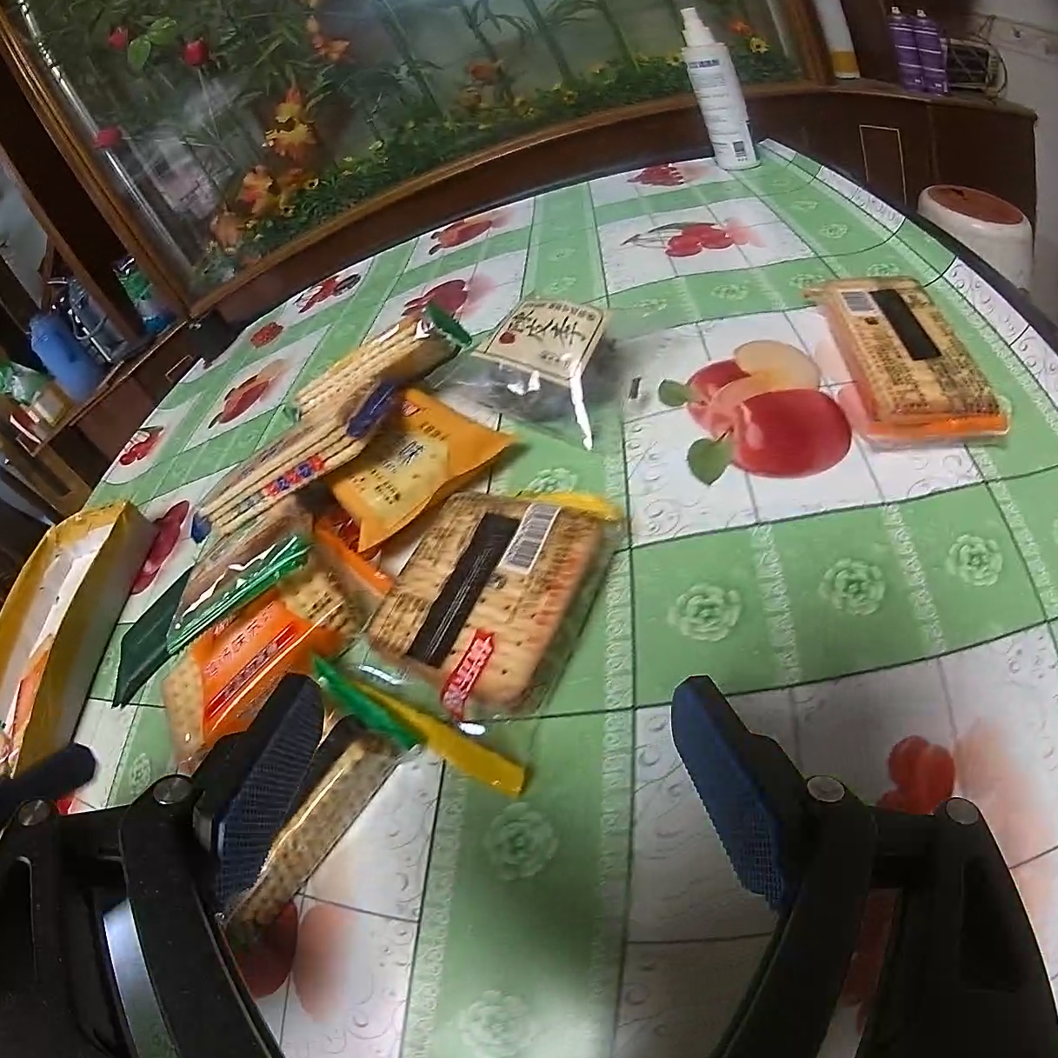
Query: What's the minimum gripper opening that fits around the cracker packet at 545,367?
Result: approximately 6.4 cm
